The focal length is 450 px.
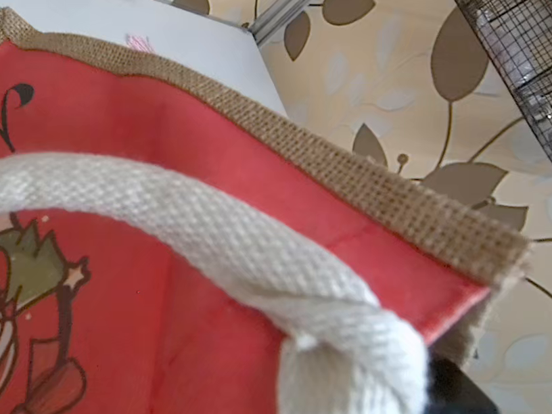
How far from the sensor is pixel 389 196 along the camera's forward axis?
11.1cm

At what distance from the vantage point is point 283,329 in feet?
0.28

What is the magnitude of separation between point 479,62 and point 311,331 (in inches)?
31.60

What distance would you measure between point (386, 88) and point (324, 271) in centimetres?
82.6

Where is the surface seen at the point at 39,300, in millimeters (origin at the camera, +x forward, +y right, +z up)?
(118, -67, -25)

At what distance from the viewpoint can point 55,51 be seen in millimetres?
174

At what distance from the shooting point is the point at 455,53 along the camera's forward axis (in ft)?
2.67

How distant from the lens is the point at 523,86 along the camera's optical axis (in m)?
0.64

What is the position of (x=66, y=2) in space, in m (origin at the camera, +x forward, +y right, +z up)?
(0.544, -0.269, 0.250)

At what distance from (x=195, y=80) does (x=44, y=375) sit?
3.87 inches

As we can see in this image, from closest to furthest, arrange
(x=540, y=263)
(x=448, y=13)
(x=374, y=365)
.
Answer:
1. (x=374, y=365)
2. (x=540, y=263)
3. (x=448, y=13)

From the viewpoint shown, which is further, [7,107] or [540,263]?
[540,263]

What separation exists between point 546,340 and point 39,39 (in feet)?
2.59

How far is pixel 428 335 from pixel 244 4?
0.89 m

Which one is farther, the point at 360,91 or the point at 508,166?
the point at 360,91

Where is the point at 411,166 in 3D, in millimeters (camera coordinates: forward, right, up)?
(853, 213, 64)

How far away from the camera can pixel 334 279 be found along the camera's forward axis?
0.08 metres

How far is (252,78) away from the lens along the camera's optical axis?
85.2 cm

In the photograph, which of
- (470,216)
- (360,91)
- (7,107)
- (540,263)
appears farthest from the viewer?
(360,91)

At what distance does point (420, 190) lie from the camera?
0.11m

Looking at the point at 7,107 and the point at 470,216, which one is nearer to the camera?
the point at 470,216

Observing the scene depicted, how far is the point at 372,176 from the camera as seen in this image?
116 millimetres

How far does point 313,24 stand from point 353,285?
918 millimetres
